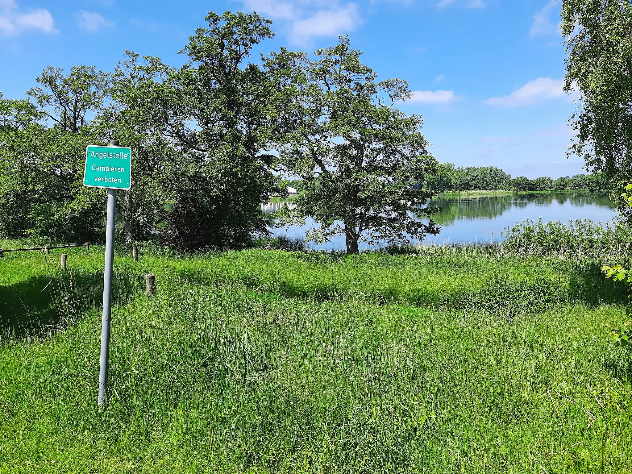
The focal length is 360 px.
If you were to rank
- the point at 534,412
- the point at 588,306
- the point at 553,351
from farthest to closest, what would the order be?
1. the point at 588,306
2. the point at 553,351
3. the point at 534,412

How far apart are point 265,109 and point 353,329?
544 inches

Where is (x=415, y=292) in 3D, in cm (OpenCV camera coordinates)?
(280, 155, 1001)

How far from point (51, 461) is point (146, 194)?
16.4m

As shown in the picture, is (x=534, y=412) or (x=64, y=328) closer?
(x=534, y=412)

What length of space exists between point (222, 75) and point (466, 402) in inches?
799

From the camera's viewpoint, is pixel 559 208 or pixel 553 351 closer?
pixel 553 351

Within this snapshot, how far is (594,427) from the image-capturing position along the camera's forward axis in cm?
305

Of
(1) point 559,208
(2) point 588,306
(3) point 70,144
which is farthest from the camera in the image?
(1) point 559,208

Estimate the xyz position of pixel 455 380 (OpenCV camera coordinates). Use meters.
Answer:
(1.66, 1.72, 4.25)

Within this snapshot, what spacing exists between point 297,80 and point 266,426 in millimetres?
16088

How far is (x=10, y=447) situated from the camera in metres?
3.21

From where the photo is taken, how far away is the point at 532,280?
9.93 meters

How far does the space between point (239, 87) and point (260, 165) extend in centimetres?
451

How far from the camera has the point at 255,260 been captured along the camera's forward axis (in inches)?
565

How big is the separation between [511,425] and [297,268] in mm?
9484

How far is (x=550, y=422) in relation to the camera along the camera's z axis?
3314 millimetres

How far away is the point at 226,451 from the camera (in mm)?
3271

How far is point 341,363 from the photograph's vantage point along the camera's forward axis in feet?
14.9

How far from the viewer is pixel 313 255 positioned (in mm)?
15953

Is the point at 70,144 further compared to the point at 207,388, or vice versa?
the point at 70,144

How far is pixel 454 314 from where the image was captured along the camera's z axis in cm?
809

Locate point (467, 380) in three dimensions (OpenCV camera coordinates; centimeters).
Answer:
(181, 171, 422)
